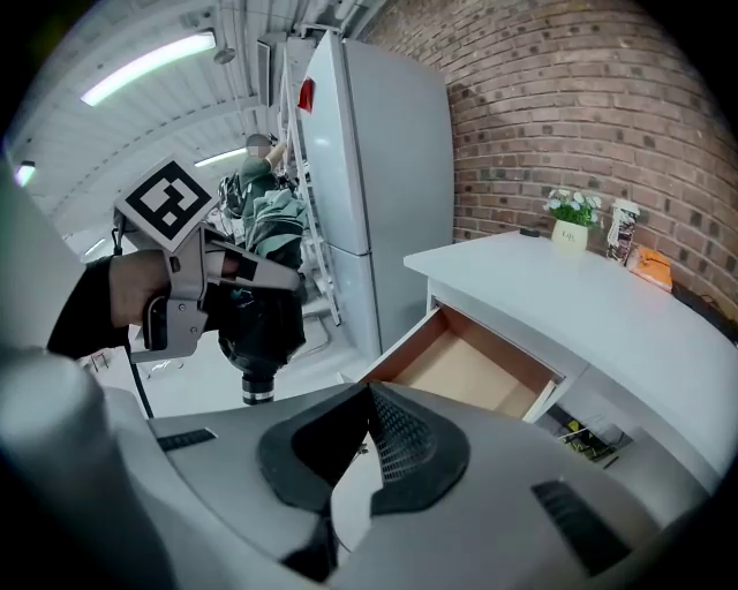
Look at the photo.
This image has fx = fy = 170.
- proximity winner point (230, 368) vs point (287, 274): Point (287, 274)
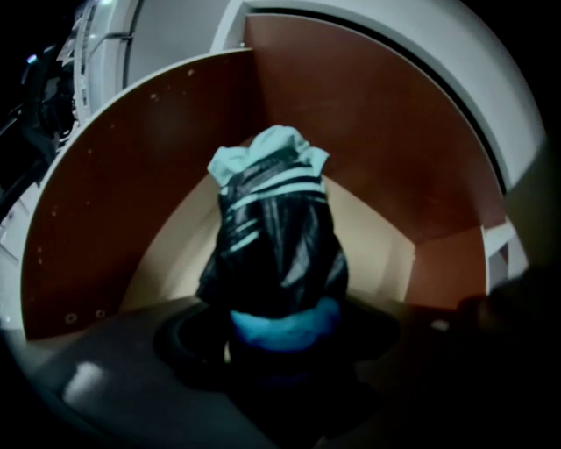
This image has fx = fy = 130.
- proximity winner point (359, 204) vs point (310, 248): Point (310, 248)
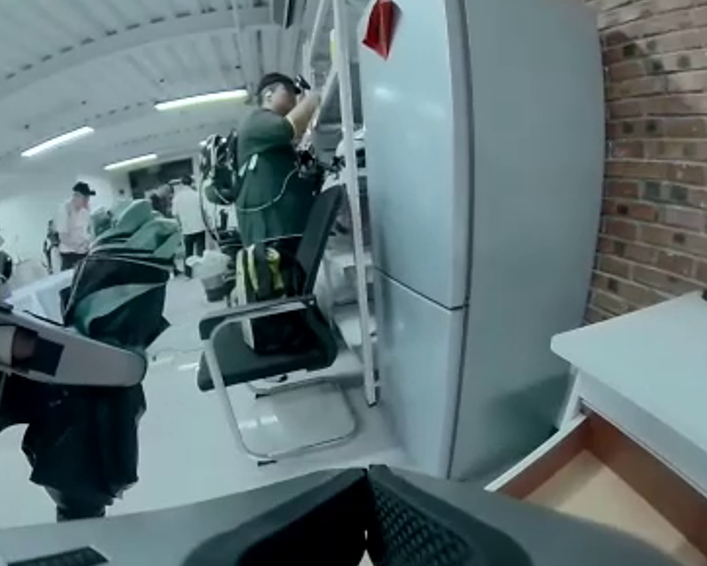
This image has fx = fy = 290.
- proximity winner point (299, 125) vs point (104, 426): Point (104, 426)
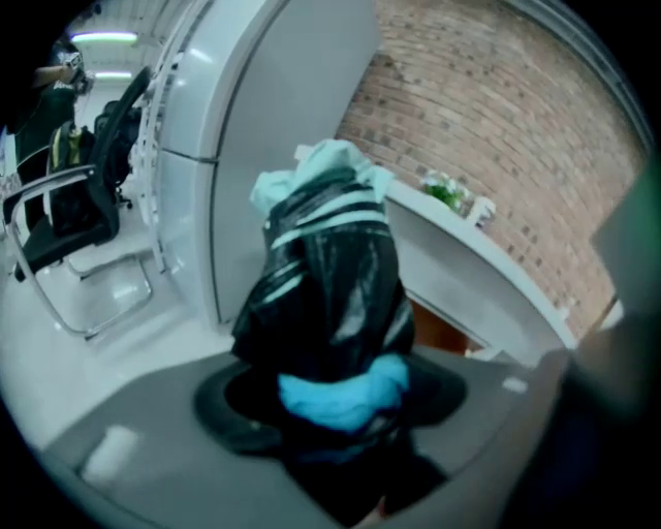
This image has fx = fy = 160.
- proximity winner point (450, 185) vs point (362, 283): Point (362, 283)
